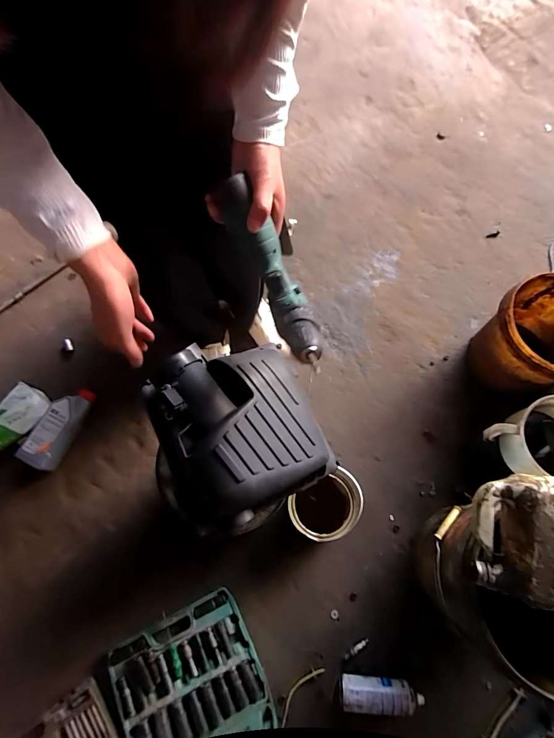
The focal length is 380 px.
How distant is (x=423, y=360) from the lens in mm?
1161

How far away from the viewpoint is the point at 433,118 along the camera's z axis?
4.863 feet

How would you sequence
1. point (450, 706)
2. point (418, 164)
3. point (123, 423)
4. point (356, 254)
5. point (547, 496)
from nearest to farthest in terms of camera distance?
1. point (547, 496)
2. point (450, 706)
3. point (123, 423)
4. point (356, 254)
5. point (418, 164)

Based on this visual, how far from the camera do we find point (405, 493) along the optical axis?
103.0cm

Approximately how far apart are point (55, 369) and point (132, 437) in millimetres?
314

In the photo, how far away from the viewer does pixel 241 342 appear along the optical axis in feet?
3.829

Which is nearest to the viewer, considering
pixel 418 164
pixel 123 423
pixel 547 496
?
pixel 547 496

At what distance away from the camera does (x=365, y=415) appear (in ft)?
3.623

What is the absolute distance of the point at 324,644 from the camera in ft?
2.972

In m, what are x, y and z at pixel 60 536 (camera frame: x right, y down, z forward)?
(-0.566, 0.440, 0.984)

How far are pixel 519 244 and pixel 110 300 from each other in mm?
1393

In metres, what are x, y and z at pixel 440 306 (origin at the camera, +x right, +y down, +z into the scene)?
(0.533, -0.204, 1.224)

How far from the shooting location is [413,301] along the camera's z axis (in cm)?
123.0

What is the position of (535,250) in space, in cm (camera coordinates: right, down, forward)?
(89.4, -41.0, 130.2)

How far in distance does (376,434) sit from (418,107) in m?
1.329

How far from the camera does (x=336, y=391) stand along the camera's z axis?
112.9cm

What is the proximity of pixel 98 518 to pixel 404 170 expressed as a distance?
156.4 centimetres

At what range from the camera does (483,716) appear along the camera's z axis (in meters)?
0.846

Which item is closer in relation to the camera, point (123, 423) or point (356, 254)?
point (123, 423)

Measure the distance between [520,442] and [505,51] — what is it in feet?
6.211

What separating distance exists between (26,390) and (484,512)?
1.137 metres

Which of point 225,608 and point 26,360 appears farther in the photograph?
point 26,360

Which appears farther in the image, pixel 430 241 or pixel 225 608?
pixel 430 241
